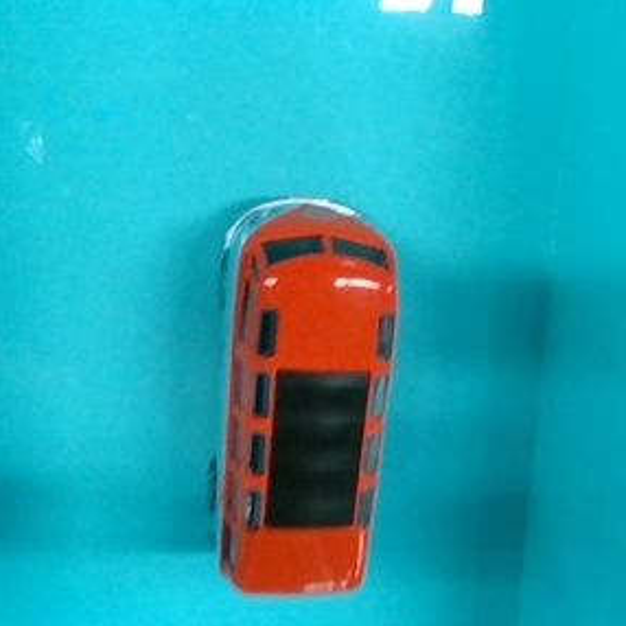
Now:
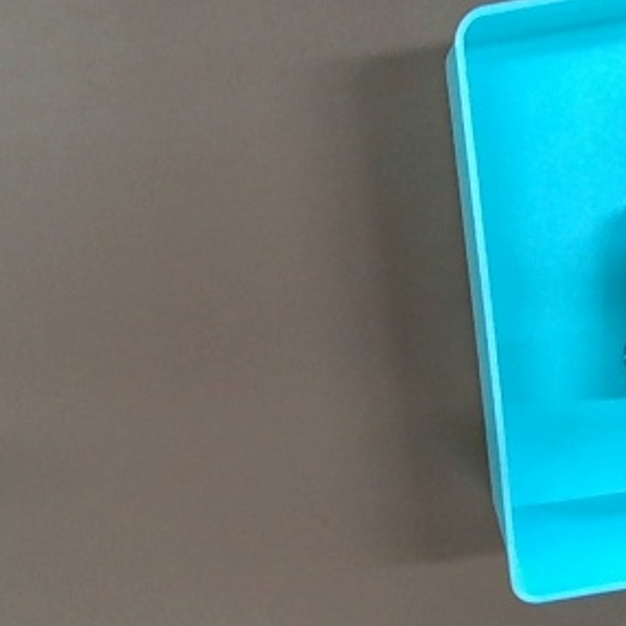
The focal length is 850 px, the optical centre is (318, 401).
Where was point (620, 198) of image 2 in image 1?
[206, 195]
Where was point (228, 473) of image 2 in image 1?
out of view
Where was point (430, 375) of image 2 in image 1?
out of view
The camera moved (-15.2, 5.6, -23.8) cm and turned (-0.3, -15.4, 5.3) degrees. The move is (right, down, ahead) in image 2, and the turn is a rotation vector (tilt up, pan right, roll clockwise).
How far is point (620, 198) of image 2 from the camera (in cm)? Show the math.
In image 1: (206, 195)
Lens distortion: small
With the camera's turn undone = (206, 195) rotated by (0.3, 15.4, -5.3) degrees = (417, 191)
Shift in x = 417 - 620 = -203 px
Pixels from centre = 417 - 318 = 99 px
Depth = (focal length * move right - pixels from centre * move ahead) / shift = (850 * (-15.2) - 99 * (-23.8)) / (-203) = (-12920 - (-2356.2)) / (-203) = -10563.8 / (-203) = 52.0 cm
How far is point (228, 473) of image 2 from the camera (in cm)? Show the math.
In image 1: out of view, so can't triangulate
Depth: about 57.2 cm
